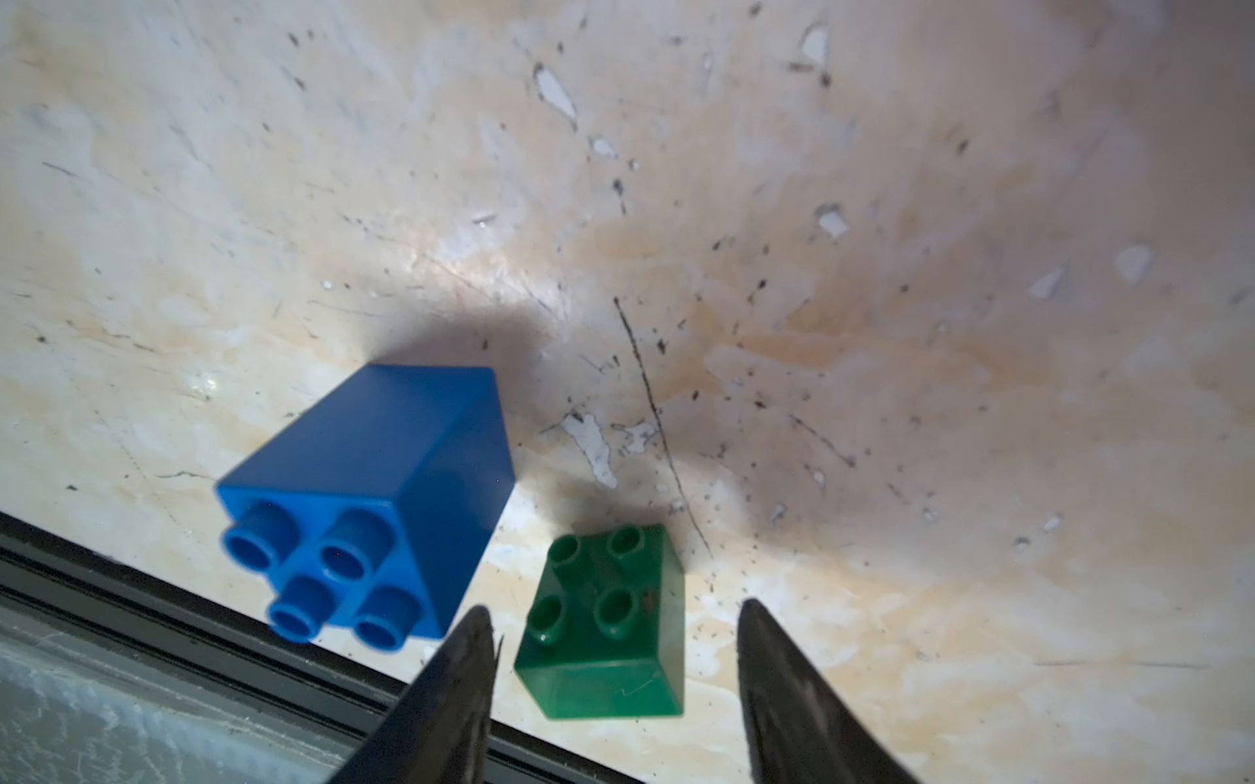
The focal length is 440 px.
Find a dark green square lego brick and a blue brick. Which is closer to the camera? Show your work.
Dark green square lego brick: pixel (599, 665), depth ≈ 8.6 cm
Blue brick: pixel (363, 504), depth ≈ 6.5 cm
Compare the depths: 6.5 < 8.6
Closer to the camera: blue brick
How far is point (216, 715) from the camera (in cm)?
19.1
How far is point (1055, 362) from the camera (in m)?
0.079
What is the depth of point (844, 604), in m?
0.113
